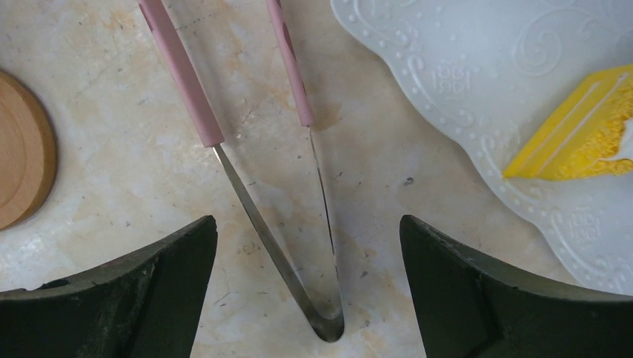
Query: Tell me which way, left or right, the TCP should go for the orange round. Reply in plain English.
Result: Should be left.
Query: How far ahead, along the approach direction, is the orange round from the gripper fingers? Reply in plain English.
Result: Close to 4.1 cm.
